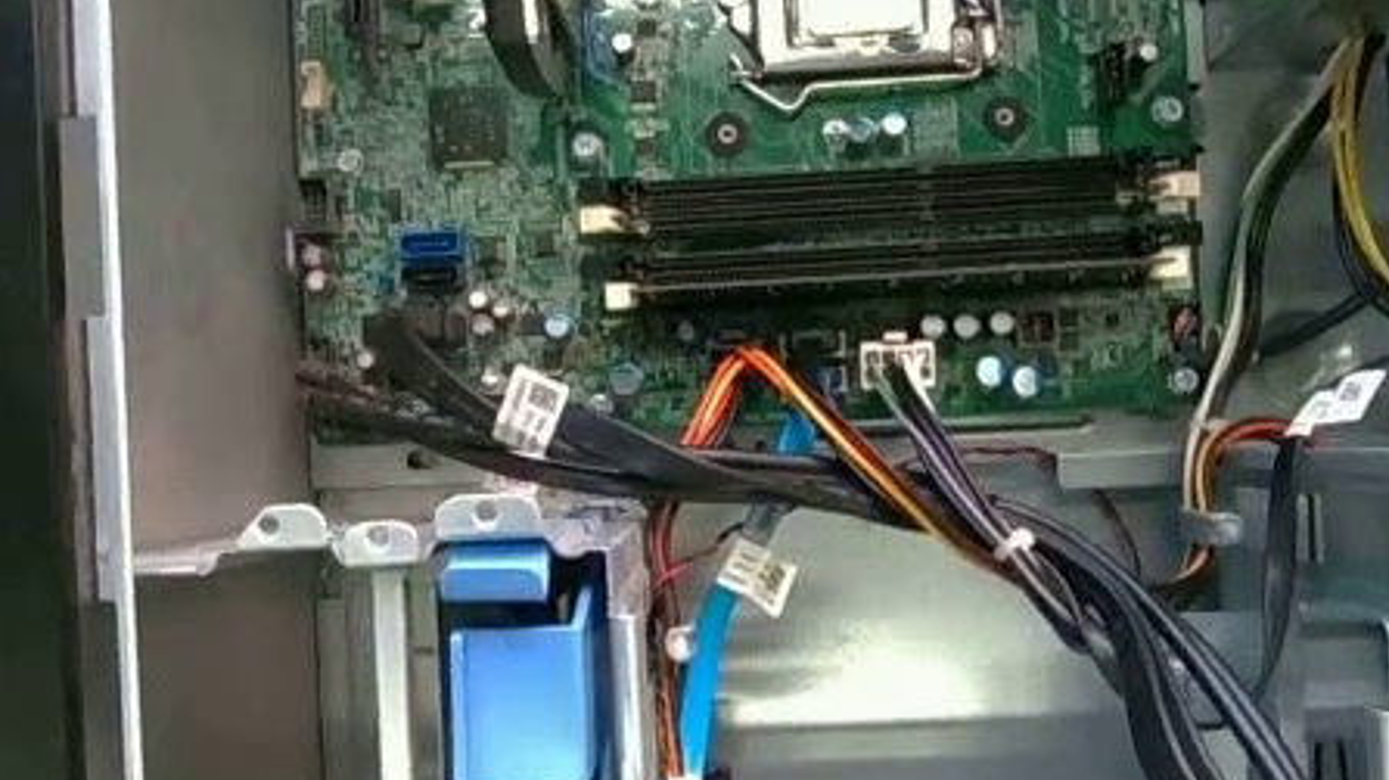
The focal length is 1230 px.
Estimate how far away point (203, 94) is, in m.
0.285
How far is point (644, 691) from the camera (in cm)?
21.7
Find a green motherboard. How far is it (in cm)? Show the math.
Position in the image: (738, 1)
Edge pixels: (299, 51), (1185, 51)
Size in pixels = 1185 − 299 = 886 px
Actual size ≈ 24.4 cm
Distance from the camera = focal length × actual size / size in pixels = 1230 × 24.4 / 886 = 33.9 cm
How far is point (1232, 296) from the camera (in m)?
0.323
